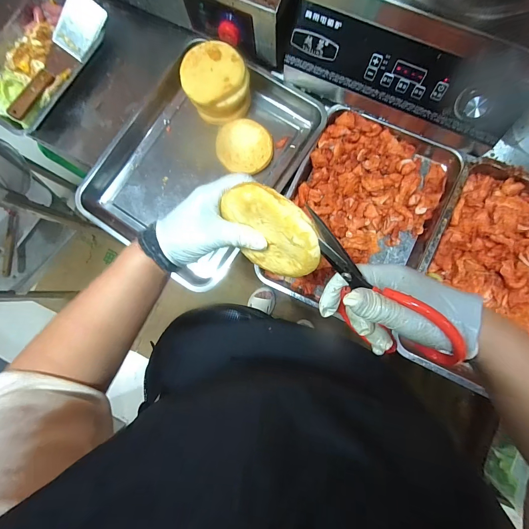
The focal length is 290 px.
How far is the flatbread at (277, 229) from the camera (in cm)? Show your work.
Opposite edges: (245, 182), (300, 277)
Real span ≈ 10.8 cm
Span in pixels = √((300 − 245)² + (277 − 182)²) = 110 px
Distance from the camera = focal length × real span ÷ span in pixels = 290 × 10.8 ÷ 110 = 28.5 cm
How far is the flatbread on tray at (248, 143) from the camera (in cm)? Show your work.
Opposite edges: (215, 146), (273, 146)
Real span ≈ 11.8 cm
Span in pixels = 273 − 215 = 58 px
Distance from the camera = focal length × real span ÷ span in pixels = 290 × 11.8 ÷ 58 = 59.0 cm
